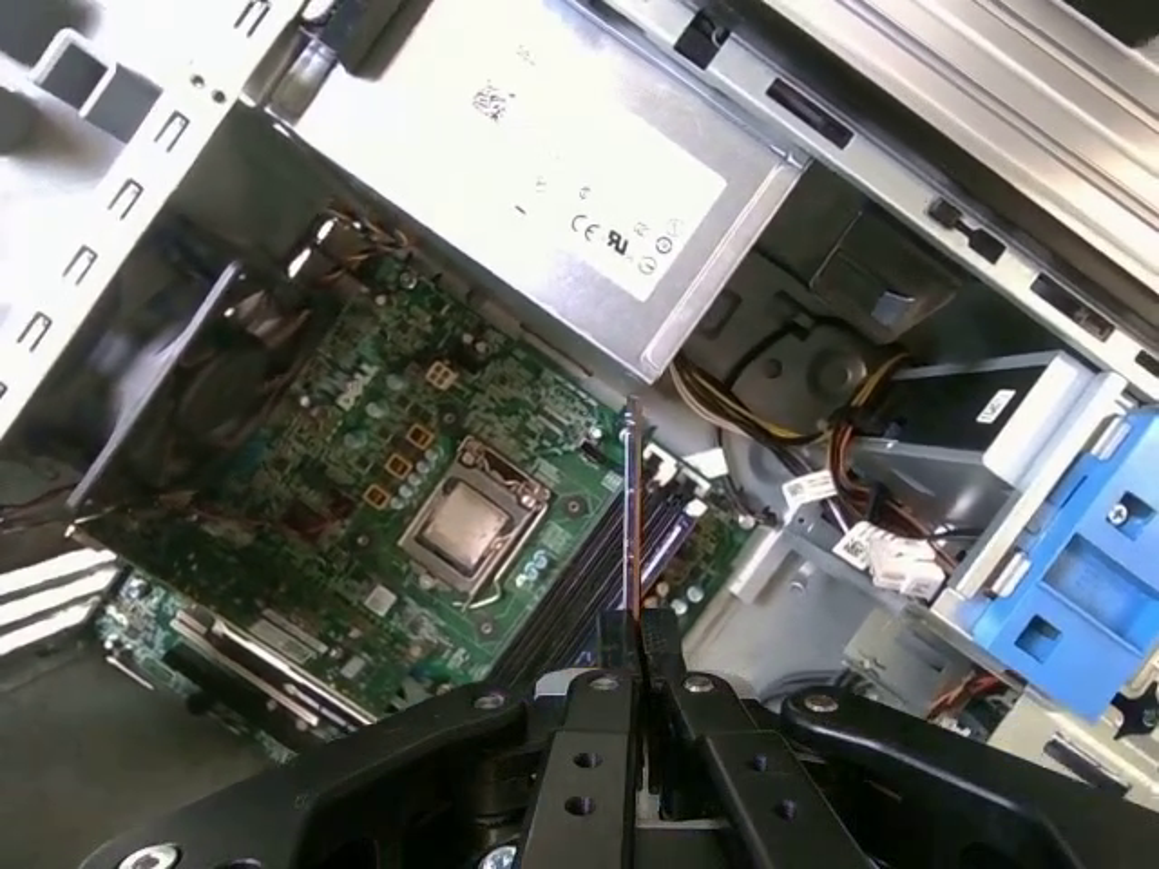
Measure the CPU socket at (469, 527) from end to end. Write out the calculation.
Real span ~ 6.6 cm
Endpoints: (437, 576), (511, 465)
Span in the image = sqrt((511 - 437)**2 + (576 - 465)**2) = 133 px
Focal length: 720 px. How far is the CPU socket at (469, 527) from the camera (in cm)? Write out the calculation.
Distance from the camera = focal length * real span / span in the image = 720 * 6.6 / 133 = 35.7 cm
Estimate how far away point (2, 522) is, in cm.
23.1
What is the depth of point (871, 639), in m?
0.315
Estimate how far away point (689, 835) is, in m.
0.085
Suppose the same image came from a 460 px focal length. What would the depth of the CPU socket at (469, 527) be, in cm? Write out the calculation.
Distance from the camera = focal length * real span / span in the image = 460 * 6.6 / 133 = 22.8 cm
